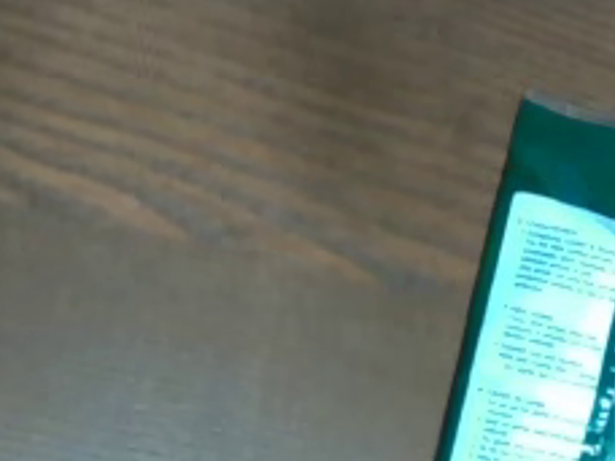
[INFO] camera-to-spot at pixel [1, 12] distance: 0.364 m
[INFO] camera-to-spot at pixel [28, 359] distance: 0.348 m
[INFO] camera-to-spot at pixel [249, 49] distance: 0.365 m
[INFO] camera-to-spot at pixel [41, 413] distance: 0.345 m
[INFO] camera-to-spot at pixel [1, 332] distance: 0.349 m
